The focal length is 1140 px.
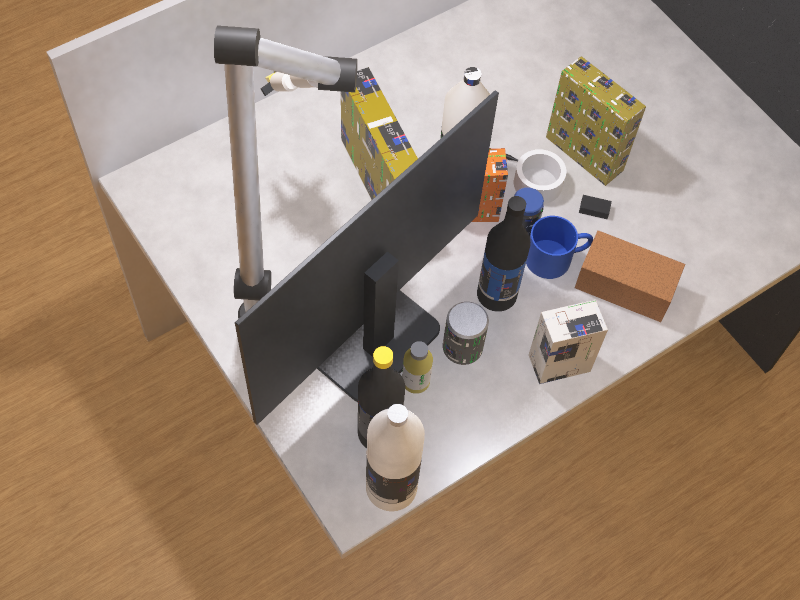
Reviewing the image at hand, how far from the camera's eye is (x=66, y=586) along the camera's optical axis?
99.58 inches

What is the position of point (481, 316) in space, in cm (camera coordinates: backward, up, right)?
(-198.7, -2.9, 14.2)

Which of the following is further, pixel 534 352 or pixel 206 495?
pixel 206 495

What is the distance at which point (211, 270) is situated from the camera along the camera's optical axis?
7.022 feet

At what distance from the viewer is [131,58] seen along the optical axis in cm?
203.0

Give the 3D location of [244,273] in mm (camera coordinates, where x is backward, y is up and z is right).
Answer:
(-1928, 45, -263)

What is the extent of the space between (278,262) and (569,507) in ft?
3.20

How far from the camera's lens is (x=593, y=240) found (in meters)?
2.11

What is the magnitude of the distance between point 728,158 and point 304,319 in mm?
1035

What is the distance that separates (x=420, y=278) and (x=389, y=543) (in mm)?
752

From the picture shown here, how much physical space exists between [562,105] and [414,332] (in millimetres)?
538

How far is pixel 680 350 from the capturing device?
2.87 m

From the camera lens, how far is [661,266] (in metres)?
2.09

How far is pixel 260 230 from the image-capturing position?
6.135 ft

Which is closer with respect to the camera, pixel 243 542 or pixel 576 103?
pixel 576 103

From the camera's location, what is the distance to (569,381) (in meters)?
2.05

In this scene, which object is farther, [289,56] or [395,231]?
[395,231]
